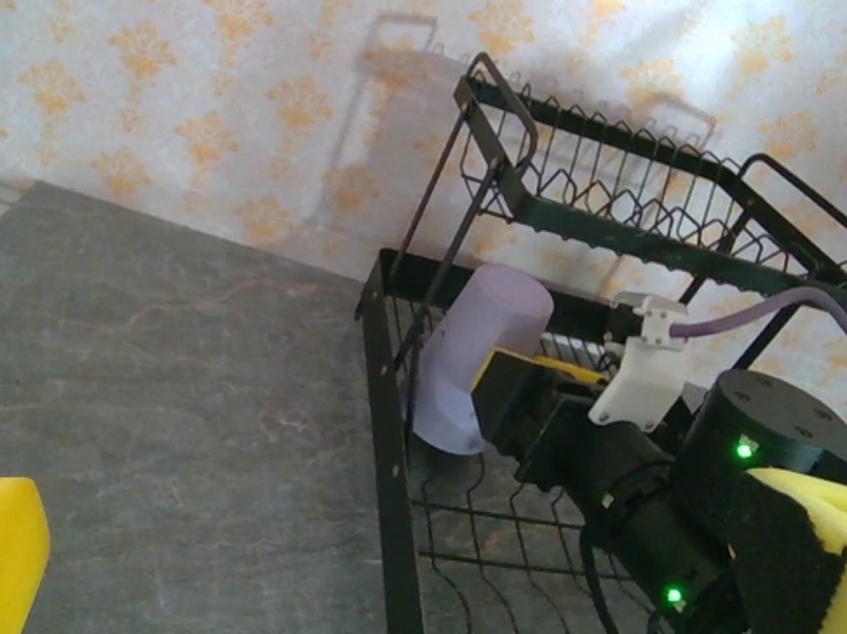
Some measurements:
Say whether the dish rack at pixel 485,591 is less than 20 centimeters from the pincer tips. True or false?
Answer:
False.
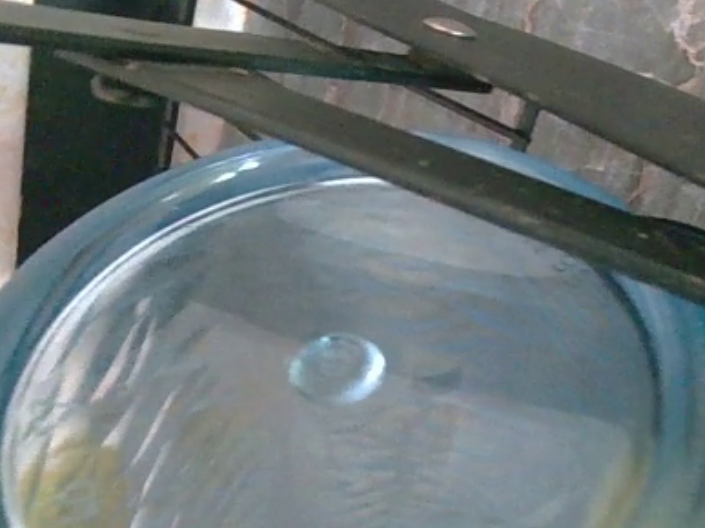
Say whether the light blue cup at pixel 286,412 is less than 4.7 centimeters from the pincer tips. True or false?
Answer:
True.
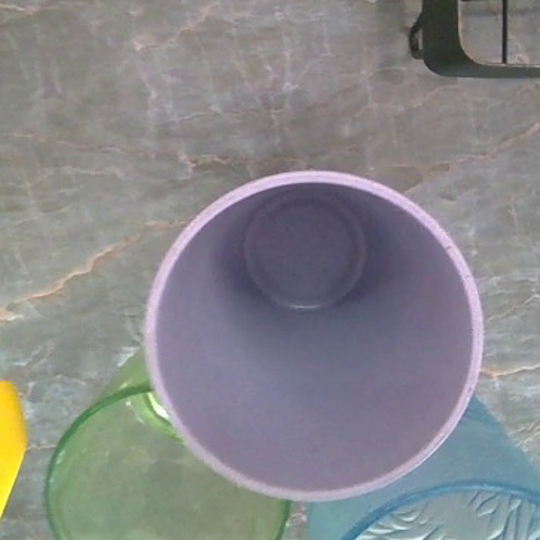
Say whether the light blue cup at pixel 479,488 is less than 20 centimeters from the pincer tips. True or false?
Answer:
True.
